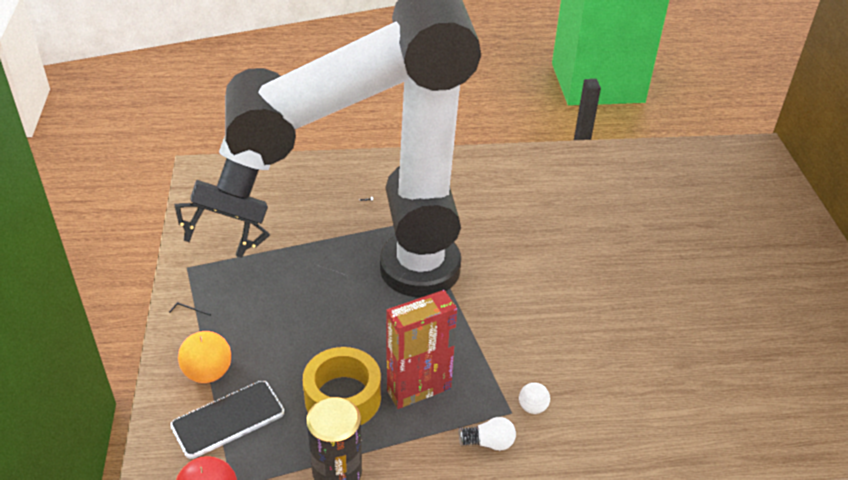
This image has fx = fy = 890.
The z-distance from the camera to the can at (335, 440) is 1.08 m.
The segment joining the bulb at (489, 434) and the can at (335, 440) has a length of 0.23 m.
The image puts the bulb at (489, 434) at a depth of 1.20 m.
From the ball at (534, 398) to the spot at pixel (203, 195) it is 0.56 m.
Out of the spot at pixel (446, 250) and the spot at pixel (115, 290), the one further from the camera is the spot at pixel (115, 290).
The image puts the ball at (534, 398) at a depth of 1.24 m.
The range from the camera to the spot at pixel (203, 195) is 1.32 m.
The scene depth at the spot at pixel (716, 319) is 1.41 m.
